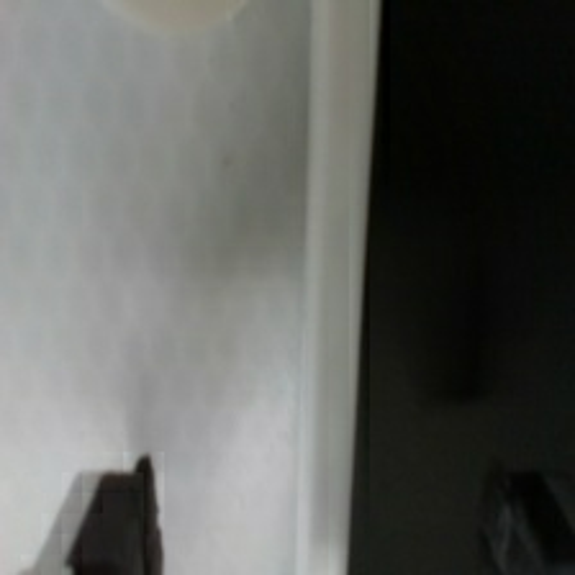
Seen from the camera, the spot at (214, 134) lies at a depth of 8.7 cm.
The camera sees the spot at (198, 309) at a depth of 9.5 cm.
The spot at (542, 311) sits 9.8 cm from the camera.
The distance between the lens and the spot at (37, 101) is 8.4 cm.
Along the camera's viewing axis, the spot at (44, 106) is 8.5 cm out.
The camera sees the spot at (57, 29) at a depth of 8.2 cm.
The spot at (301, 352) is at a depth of 9.3 cm.
